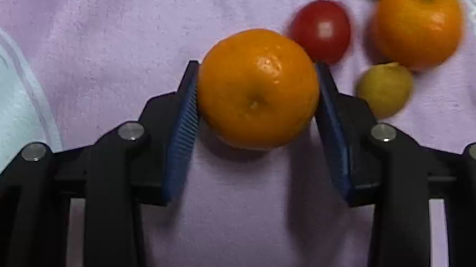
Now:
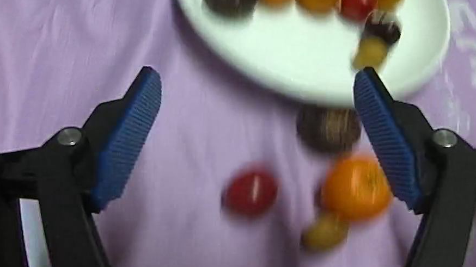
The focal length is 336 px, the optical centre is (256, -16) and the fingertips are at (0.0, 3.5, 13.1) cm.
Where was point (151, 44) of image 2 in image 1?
out of view
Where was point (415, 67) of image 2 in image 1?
out of view
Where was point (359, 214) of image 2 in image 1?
[431, 49]
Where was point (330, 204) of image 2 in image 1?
[392, 46]
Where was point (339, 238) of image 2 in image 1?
[401, 102]
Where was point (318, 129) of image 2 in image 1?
out of view
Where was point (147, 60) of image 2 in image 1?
out of view
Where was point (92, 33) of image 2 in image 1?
out of view
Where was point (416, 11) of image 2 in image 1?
out of view
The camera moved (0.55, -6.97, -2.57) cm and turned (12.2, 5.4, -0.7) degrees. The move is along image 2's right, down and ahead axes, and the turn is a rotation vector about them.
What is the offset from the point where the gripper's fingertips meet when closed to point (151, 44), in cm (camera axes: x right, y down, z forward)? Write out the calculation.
Match in image 1: out of view, so can't triangulate
Estimated depth ≈ 22.3 cm
Right of the camera ≈ -7.3 cm
Down from the camera ≈ 4.2 cm
From the fingertips = (right, down, depth) − fingertips = (-7.3, 4.2, 22.3) − (0.0, 3.5, 13.1) = (-7.3, 0.7, 9.2) cm
Would the fingertips close on that exact spot? no
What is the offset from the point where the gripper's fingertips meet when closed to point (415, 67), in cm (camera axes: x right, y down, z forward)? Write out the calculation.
Match in image 1: out of view, so can't triangulate
Estimated depth ≈ 23.8 cm
Right of the camera ≈ 12.6 cm
Down from the camera ≈ 6.5 cm
From the fingertips = (right, down, depth) − fingertips = (12.6, 6.5, 23.8) − (0.0, 3.5, 13.1) = (12.6, 3.0, 10.7) cm
Would the fingertips close on that exact spot? no
